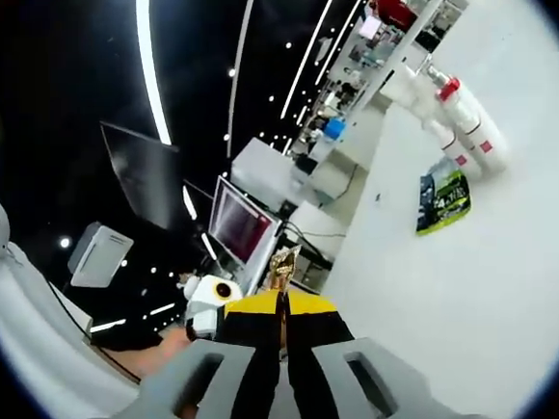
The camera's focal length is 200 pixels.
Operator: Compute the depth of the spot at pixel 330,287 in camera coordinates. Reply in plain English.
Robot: Approximately 48 cm.
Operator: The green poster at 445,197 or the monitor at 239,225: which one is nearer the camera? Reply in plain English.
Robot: Pretty sure it's the green poster.
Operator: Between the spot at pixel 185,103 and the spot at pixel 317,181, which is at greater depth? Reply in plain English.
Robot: The spot at pixel 317,181, it's more distant.
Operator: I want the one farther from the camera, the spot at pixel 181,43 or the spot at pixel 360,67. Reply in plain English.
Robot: The spot at pixel 360,67, by depth.
